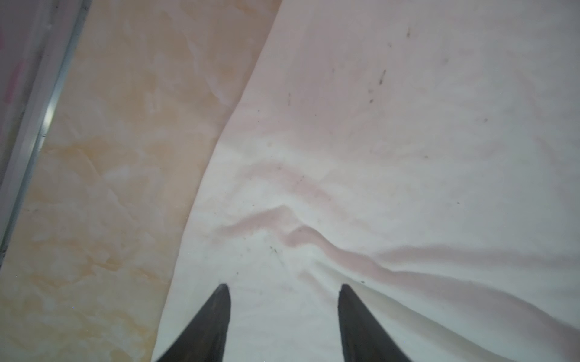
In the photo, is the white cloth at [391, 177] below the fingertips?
No
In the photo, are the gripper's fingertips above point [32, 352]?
Yes
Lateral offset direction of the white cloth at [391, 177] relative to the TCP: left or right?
Right
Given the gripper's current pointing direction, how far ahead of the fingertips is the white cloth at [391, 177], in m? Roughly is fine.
~0.08 meters
